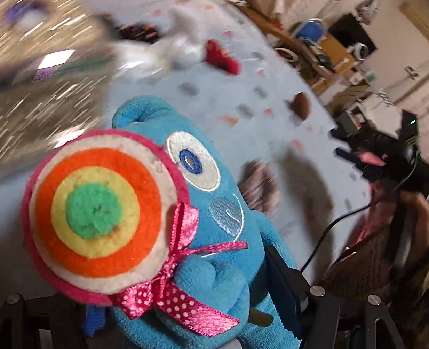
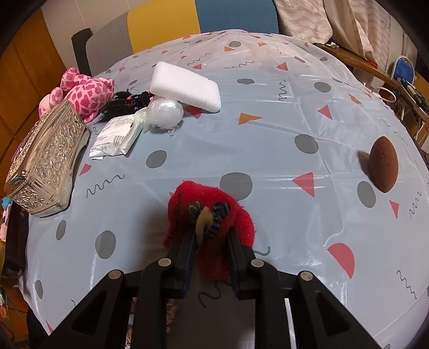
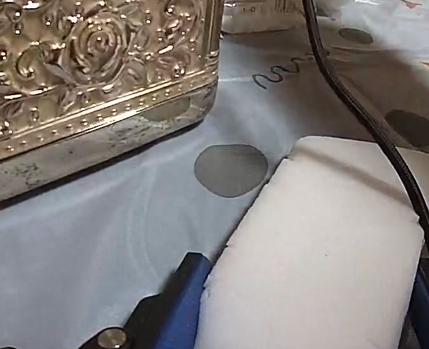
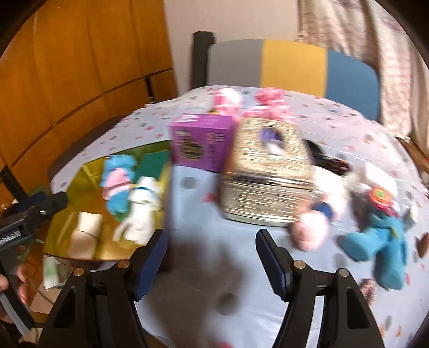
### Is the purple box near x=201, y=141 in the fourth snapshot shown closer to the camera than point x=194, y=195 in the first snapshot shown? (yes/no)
no

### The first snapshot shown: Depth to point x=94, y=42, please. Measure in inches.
4.1in

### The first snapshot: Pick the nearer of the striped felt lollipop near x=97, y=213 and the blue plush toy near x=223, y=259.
the striped felt lollipop

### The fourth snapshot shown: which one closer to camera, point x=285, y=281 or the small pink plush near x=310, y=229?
point x=285, y=281

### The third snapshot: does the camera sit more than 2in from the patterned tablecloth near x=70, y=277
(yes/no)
yes

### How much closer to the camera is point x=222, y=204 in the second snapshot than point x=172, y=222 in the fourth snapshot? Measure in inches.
6.1in

